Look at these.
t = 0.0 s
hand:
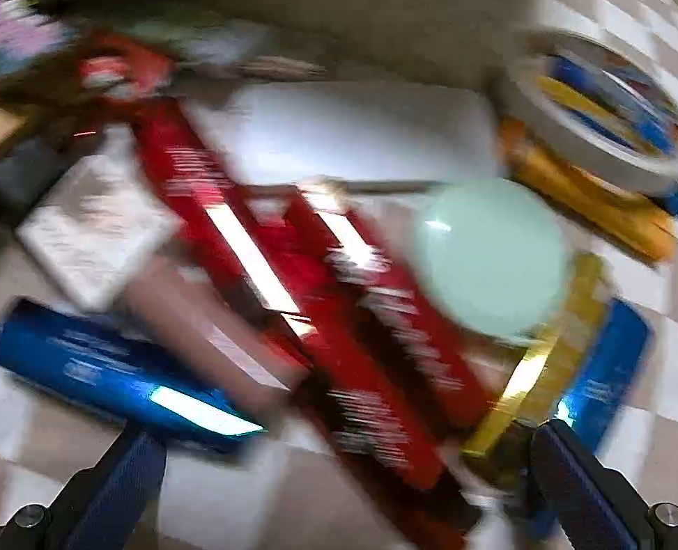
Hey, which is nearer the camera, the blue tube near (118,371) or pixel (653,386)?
blue tube near (118,371)
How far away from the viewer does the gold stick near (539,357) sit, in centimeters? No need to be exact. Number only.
11
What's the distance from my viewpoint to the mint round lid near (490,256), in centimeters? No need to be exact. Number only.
12
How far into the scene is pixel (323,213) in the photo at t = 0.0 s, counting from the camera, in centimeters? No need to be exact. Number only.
11
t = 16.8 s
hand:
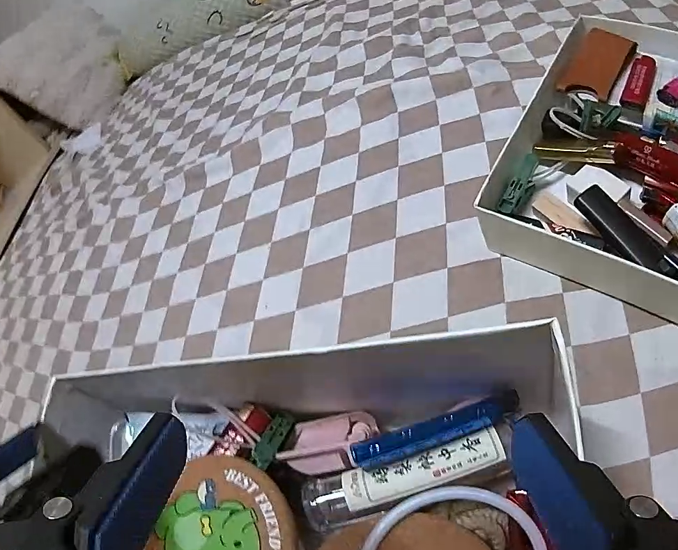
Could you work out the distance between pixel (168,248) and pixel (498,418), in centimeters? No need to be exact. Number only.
40
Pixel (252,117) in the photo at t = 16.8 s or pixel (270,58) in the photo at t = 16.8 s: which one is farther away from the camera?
pixel (270,58) in the photo at t = 16.8 s
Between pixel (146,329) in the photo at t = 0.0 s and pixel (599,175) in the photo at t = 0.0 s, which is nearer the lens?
pixel (146,329) in the photo at t = 0.0 s
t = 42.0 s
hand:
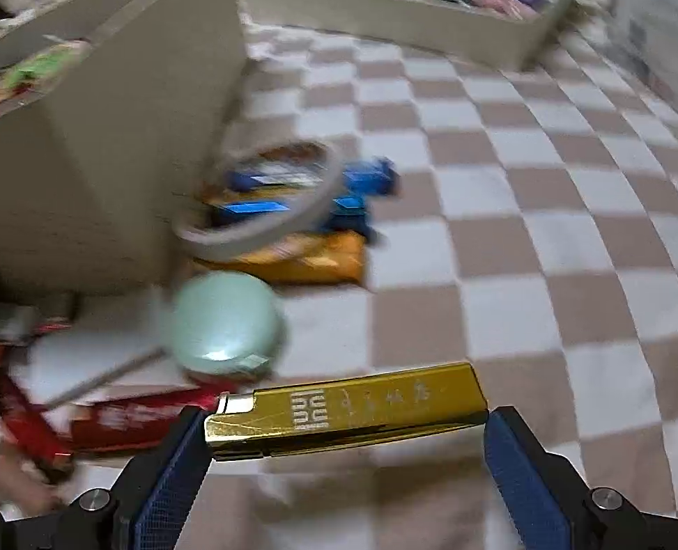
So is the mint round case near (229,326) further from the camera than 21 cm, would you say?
No
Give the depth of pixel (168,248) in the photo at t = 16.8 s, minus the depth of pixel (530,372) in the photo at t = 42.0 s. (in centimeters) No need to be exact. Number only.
31
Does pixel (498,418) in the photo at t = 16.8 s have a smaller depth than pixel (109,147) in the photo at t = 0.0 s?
No
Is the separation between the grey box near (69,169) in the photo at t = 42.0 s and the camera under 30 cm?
Yes
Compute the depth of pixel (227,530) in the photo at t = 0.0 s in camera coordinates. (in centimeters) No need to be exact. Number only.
10
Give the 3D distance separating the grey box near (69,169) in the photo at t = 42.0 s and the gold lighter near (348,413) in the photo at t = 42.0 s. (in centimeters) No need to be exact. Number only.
13
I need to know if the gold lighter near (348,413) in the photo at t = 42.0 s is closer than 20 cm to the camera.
Yes
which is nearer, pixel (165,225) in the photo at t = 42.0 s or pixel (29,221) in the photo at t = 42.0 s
pixel (29,221) in the photo at t = 42.0 s
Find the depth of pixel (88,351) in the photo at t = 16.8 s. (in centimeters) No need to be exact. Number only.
43
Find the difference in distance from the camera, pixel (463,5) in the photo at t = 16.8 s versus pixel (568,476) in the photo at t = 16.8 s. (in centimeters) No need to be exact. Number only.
41
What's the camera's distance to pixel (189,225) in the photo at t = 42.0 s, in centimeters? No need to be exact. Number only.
20
